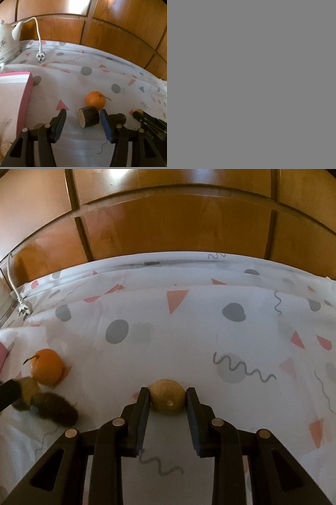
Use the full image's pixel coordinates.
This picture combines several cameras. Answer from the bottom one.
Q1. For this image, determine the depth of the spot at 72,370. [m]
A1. 0.147 m

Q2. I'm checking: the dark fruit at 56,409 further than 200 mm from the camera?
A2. no

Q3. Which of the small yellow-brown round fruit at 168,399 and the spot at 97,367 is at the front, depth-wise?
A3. the small yellow-brown round fruit at 168,399

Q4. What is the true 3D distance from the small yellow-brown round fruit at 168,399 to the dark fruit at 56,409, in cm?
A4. 8.6 cm

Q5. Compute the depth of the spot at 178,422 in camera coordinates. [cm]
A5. 10.9 cm

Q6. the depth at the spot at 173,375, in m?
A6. 0.137 m

